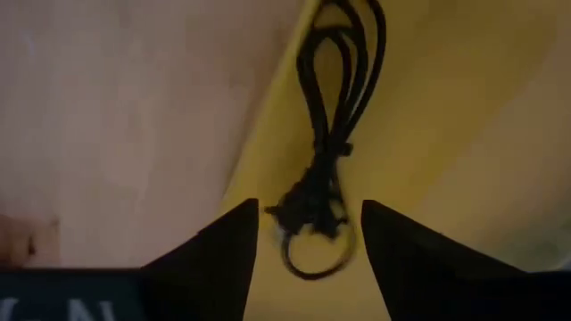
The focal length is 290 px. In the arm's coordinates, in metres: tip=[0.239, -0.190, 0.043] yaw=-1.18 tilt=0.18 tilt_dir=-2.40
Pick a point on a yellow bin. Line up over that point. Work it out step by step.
Yellow bin: pixel (470, 47)
Spot straight below the gripper: (300, 148)
Offset right in the picture ≈ 0.076 m
Offset up in the picture ≈ 0.052 m
Picture right, in the arm's axes = (cos(yaw), sin(yaw)) = (cos(-1.18), sin(-1.18)) = (0.381, -0.925)
Picture up, in the arm's axes = (-sin(yaw), cos(yaw)) = (0.925, 0.381)
Move = offset right × picture right + offset up × picture up = 0.076 × (0.381, -0.925) + 0.052 × (0.925, 0.381) = (0.077, -0.050) m
Goal = tip + move = (0.239, -0.190) + (0.077, -0.050) = (0.316, -0.240) m
Distance to move = √(0.077² + (-0.050)²) = 0.092 m
Lined up before the move (within 0.02 m)? 0.092 ≥ 0.02, so no
